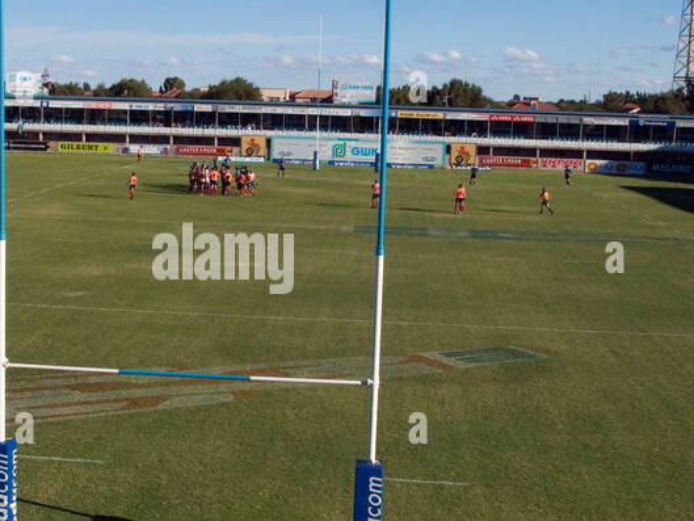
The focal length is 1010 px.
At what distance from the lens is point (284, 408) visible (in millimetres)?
17606

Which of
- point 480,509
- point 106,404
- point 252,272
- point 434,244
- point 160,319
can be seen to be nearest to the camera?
point 480,509

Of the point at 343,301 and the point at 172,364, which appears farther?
the point at 343,301

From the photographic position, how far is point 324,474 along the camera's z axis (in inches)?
572

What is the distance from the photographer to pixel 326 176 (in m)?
74.3

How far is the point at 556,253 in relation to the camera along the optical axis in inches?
1535

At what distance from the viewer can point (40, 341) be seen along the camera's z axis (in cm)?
2111

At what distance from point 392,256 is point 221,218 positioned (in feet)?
40.5

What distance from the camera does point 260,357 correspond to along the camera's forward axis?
21069 millimetres

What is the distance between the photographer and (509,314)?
27.0 metres

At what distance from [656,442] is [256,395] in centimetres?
677

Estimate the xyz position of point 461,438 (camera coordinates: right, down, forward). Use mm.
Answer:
(1818, 2904, 16550)

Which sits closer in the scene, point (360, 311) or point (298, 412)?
point (298, 412)

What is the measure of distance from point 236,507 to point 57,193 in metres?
43.6

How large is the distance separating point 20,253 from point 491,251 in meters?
17.2

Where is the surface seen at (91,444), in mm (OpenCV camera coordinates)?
(-3962, 2848, 15171)

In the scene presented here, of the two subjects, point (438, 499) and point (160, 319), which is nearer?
point (438, 499)

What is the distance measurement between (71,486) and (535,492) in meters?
6.45

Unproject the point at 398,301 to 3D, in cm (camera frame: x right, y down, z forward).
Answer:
(135, 114, 2794)

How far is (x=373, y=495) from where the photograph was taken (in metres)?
10.9

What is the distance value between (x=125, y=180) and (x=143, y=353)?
4479 centimetres

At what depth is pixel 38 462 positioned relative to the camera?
46.7ft

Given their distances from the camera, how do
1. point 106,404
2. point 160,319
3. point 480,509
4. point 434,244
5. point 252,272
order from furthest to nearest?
1. point 434,244
2. point 252,272
3. point 160,319
4. point 106,404
5. point 480,509
